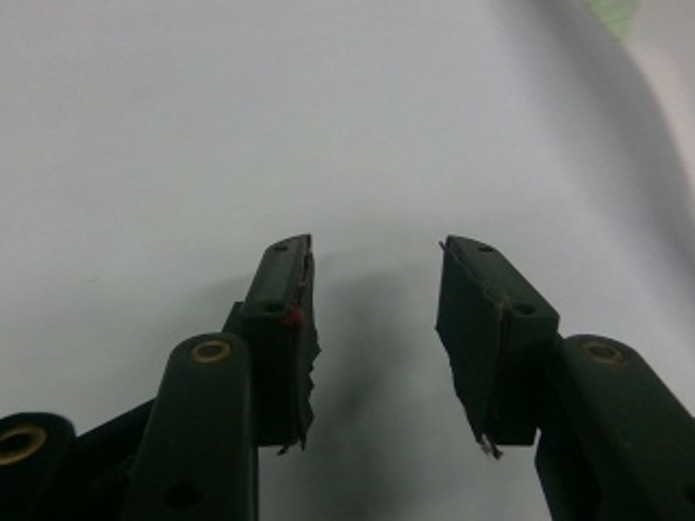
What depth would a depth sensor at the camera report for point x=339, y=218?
6.4 inches
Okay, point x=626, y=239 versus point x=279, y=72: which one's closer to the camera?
Point x=626, y=239
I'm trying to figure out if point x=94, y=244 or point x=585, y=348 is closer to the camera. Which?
Point x=585, y=348
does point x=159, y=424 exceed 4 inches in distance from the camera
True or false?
False
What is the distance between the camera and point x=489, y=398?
3.2 inches
